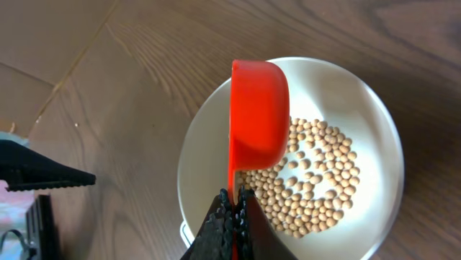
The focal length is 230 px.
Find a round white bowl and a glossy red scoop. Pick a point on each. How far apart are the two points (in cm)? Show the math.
Round white bowl: pixel (209, 144), depth ≈ 23.0 cm
Glossy red scoop: pixel (260, 108), depth ≈ 9.8 cm
Offset across the image ≈ 4.0 cm
Depth offset = 23.0 − 9.8 = 13.2 cm
Total distance = √(offset across the image² + depth offset²) = √(4.0² + 13.2²) = 13.8 cm
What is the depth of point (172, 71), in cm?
44.7
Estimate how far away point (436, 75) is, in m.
0.217
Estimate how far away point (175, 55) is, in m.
0.461
